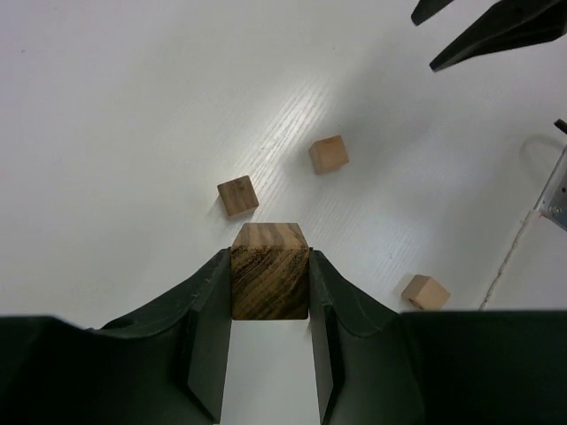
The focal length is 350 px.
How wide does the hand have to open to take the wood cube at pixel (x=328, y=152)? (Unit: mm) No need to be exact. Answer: approximately 35 mm
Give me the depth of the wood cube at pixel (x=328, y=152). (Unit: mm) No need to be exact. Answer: approximately 353 mm
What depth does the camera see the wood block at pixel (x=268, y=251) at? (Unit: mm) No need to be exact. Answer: approximately 131 mm
